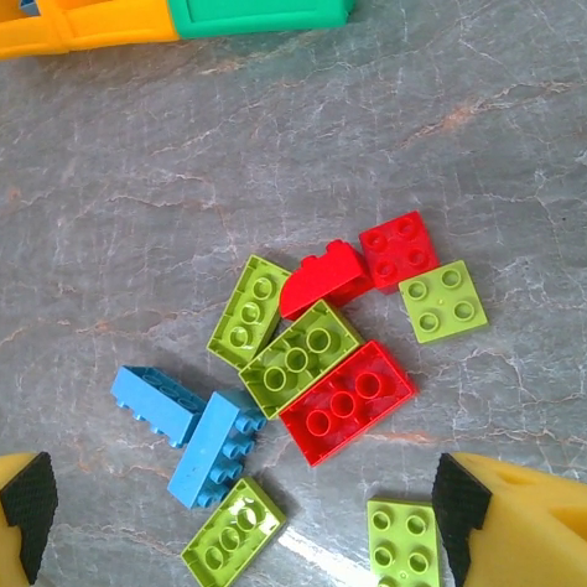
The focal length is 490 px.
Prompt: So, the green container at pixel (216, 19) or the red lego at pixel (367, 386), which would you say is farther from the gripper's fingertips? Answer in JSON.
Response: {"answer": "green container"}

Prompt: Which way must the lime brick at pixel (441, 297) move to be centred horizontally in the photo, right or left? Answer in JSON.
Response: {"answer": "left"}

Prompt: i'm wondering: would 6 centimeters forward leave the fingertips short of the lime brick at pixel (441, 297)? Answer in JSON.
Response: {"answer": true}

